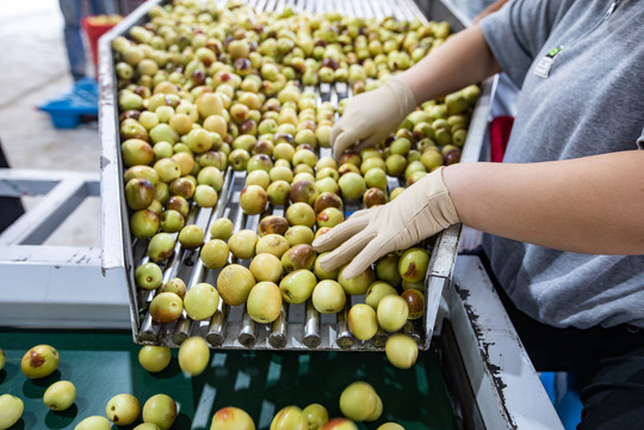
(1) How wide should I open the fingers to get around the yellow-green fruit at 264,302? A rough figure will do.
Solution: About 0.04 m
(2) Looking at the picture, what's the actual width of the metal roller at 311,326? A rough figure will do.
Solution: About 0.02 m
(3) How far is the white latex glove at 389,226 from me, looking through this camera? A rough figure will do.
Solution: About 0.74 m
